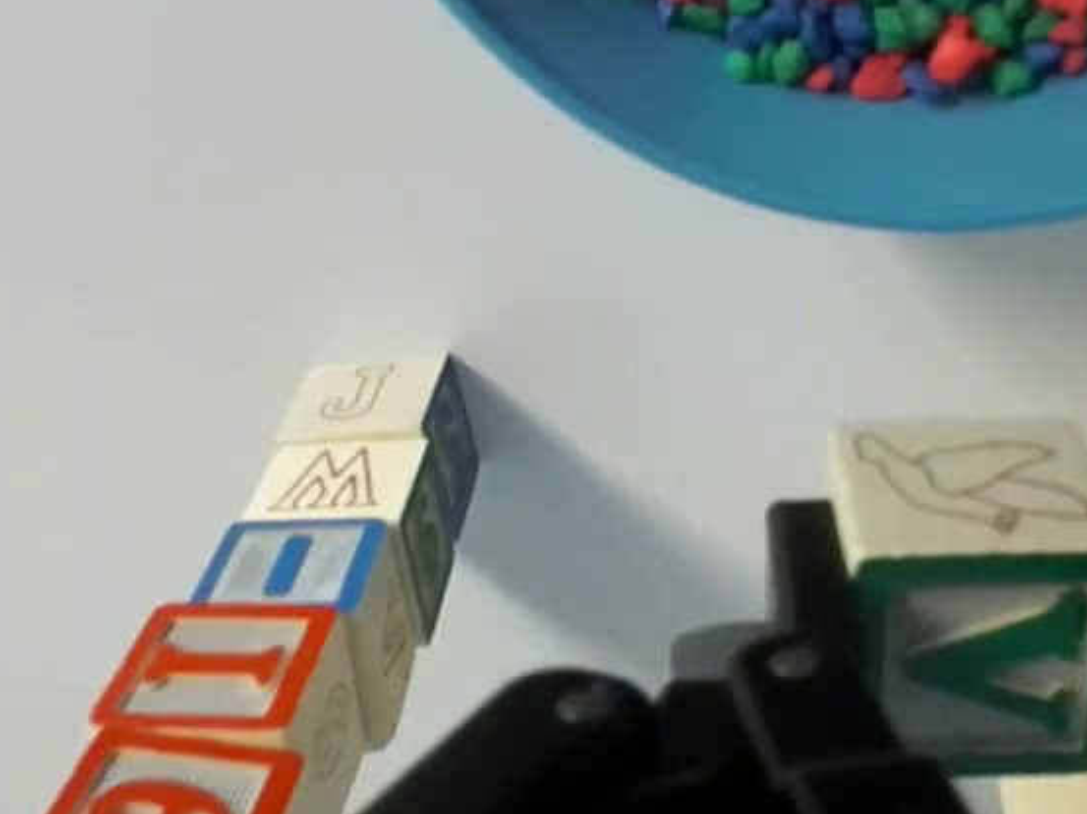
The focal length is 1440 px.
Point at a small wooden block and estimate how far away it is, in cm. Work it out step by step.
Location: (321, 563)
Endpoints: (243, 521), (412, 662)
Apparent size = √((412 - 243)² + (662 - 521)²) = 220 px
Actual size ≈ 3.9 cm
Depth = focal length × actual size / apparent size = 1440 × 3.9 / 220 = 25.5 cm
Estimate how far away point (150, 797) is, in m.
0.196
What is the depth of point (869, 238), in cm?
29.1
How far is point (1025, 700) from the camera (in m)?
0.154
